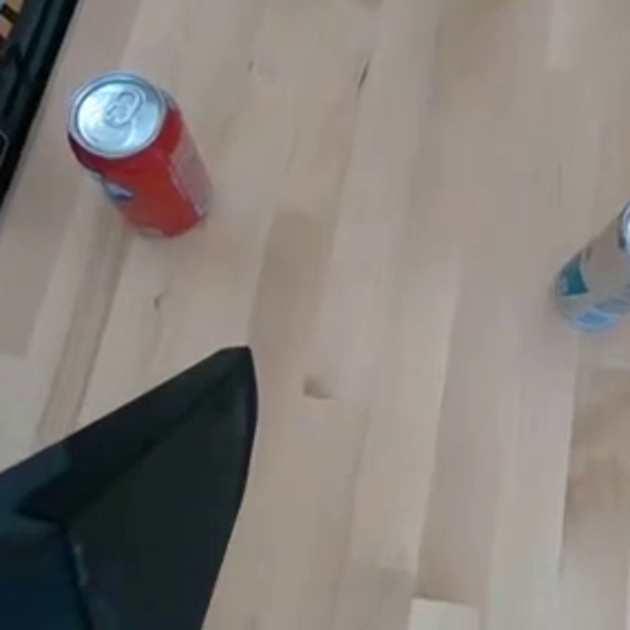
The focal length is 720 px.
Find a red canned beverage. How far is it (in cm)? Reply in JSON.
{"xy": [129, 138], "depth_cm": 40.0}
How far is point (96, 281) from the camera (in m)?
0.497
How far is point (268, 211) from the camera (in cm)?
52.5
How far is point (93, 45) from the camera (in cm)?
55.2
